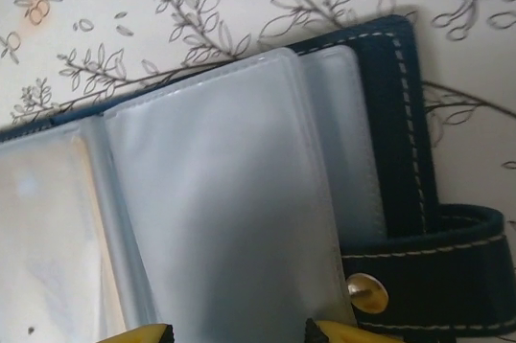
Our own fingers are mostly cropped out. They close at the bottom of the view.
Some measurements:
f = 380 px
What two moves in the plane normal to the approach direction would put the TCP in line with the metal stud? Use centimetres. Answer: Right 2.7 cm, then up 1.8 cm.
